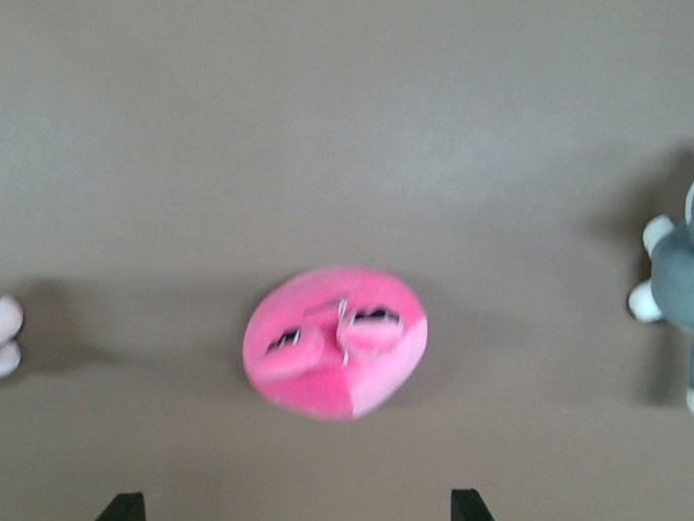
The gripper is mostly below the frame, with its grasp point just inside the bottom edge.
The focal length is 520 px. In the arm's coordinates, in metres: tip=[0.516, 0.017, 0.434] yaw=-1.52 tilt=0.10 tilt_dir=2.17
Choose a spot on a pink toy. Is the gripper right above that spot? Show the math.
Pink toy: pixel (335, 339)
Going straight down, the gripper lands at: (343, 332)
Error right in the picture ≈ -0.008 m
Error up in the picture ≈ -0.011 m
Picture right, in the arm's axes = (cos(yaw), sin(yaw)) = (cos(-1.52), sin(-1.52)) = (0.051, -0.999)
Picture up, in the arm's axes = (-sin(yaw), cos(yaw)) = (0.999, 0.051)
Move = error right × picture right + error up × picture up = -0.008 × (0.051, -0.999) + (-0.011) × (0.999, 0.051) = (-0.011, 0.007) m
Target = tip + move = (0.516, 0.017) + (-0.011, 0.007) = (0.505, 0.024) m
Length of the move = √((-0.011)² + 0.007²) = 0.013 m
Lined up (within 0.02 m)? 0.013 < 0.02, so yes
